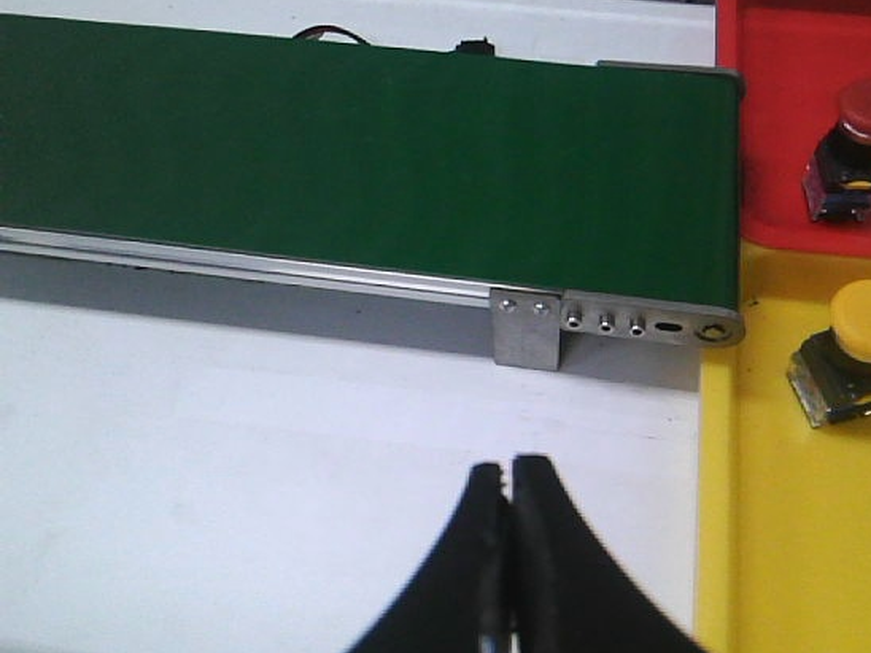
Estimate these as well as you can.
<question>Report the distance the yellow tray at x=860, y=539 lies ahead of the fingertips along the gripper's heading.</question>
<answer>19.4 centimeters</answer>
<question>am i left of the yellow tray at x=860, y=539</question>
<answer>Yes</answer>
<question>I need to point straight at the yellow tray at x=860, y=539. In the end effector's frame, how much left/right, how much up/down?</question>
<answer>15.3 centimeters to the right, then 14.8 centimeters down</answer>
